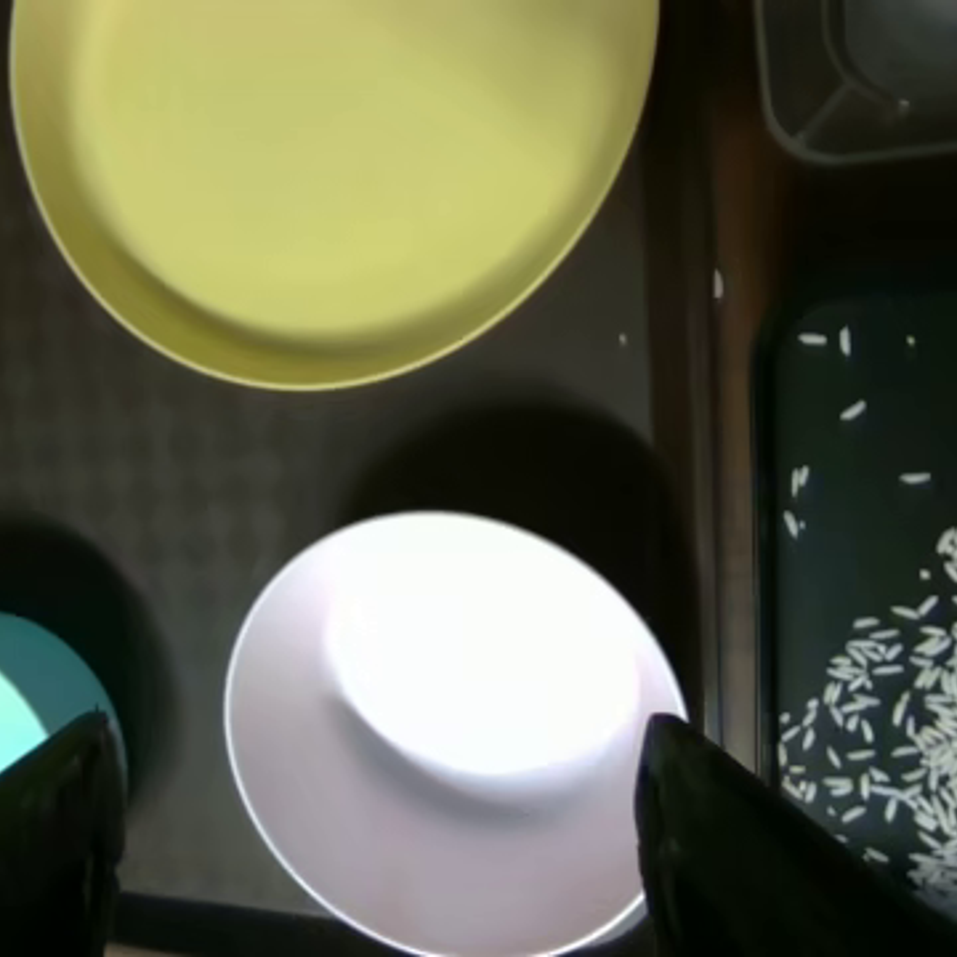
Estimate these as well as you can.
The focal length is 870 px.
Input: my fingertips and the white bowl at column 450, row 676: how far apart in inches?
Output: The distance separating the white bowl at column 450, row 676 from the fingertips is 6.7 inches.
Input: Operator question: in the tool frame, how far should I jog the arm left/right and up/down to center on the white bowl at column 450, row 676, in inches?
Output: To center the white bowl at column 450, row 676 on the tool axis, the gripper moves 0.9 inches right and 3.6 inches down.
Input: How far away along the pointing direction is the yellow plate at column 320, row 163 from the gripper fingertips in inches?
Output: Projected onto the approach axis, the distance from the fingertips to the yellow plate comes to 7.6 inches.
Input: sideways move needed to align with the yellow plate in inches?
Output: Compared with the fingertips, the yellow plate sits off to the side by 0.6 inches left.
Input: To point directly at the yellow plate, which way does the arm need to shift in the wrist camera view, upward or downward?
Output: In the wrist camera frame, the gripper points at the yellow plate by going up.
